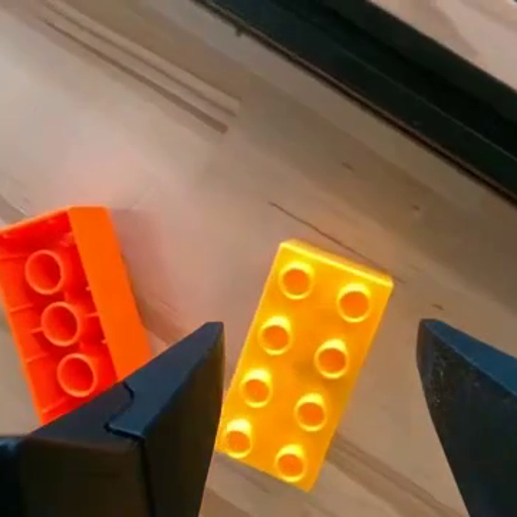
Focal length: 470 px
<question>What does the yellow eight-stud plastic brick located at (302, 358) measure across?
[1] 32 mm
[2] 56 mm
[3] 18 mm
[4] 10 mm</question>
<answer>1</answer>
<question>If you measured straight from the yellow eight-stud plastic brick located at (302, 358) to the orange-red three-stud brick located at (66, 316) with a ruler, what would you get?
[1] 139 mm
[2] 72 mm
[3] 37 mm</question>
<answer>2</answer>
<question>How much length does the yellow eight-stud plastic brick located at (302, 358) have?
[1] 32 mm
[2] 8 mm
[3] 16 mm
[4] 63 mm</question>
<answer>4</answer>
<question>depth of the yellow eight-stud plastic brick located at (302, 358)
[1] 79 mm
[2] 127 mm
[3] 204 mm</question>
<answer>2</answer>
